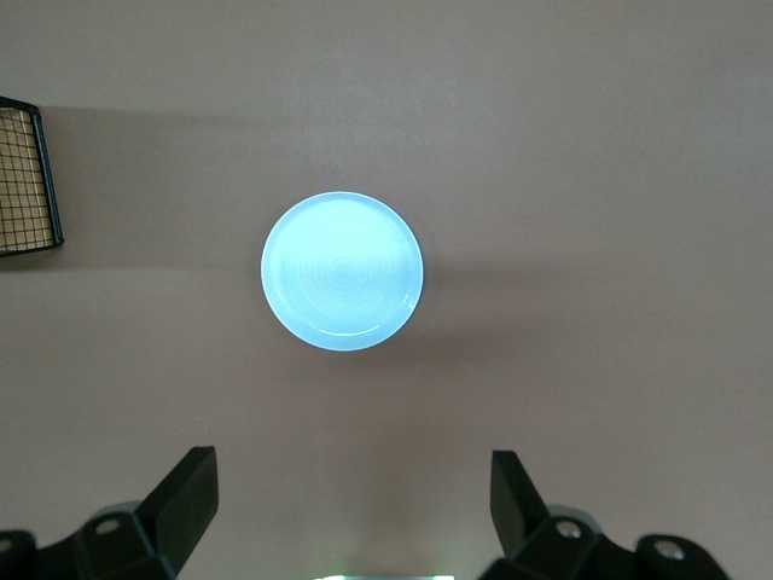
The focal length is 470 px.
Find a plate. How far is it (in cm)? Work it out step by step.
Pixel: (342, 266)
Edge pixels: (261, 271), (422, 271)
Apparent size = 422 - 261 = 161 px
Real size: about 18.8 cm
Distance = focal length * real size / apparent size = 470 * 18.8 / 161 = 54.9 cm
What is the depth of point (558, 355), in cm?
57.1
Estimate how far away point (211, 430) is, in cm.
60.2
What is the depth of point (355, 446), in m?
0.603
